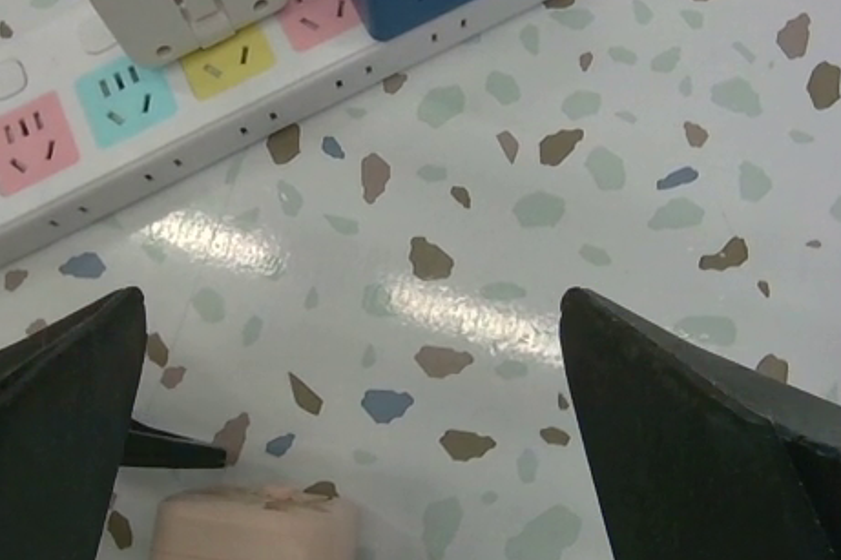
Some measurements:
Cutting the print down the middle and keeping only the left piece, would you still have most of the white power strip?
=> yes
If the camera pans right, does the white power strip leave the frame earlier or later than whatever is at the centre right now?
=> earlier
